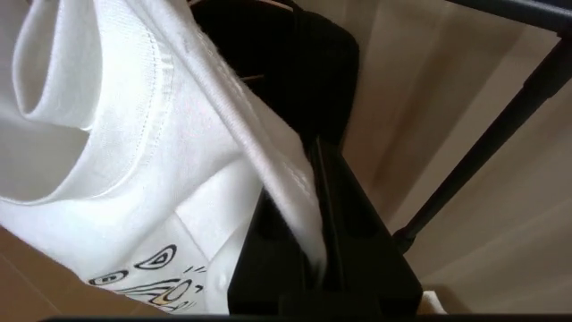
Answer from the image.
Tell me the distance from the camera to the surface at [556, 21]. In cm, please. 19.0
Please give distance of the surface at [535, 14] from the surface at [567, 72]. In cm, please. 5.1
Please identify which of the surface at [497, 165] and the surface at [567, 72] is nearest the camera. surface at [567, 72]
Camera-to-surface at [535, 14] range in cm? 19.4
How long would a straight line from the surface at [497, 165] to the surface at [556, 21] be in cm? 46.7
